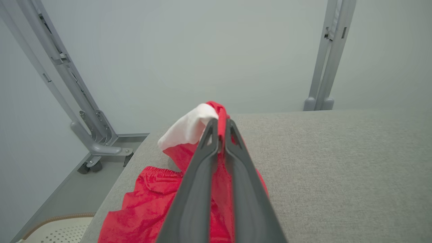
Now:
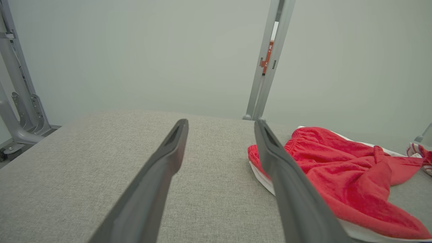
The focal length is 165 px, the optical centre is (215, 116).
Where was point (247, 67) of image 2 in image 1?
[308, 42]
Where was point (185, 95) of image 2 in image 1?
[237, 87]
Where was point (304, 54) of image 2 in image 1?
[384, 11]
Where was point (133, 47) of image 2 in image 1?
[179, 47]
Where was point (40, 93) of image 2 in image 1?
[103, 108]
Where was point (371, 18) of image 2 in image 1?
out of view
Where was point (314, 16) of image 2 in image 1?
out of view
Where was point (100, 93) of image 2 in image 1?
[154, 99]
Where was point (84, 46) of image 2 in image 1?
[132, 57]
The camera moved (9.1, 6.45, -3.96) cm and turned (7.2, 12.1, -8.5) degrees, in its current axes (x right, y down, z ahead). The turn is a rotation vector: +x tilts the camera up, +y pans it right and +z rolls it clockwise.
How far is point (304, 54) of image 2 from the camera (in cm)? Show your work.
In image 1: (384, 11)
Lens distortion: too large to triangulate
Depth ~ 65.0 cm
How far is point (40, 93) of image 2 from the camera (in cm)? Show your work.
In image 1: (103, 108)
Lens distortion: too large to triangulate
Depth ~ 72.7 cm
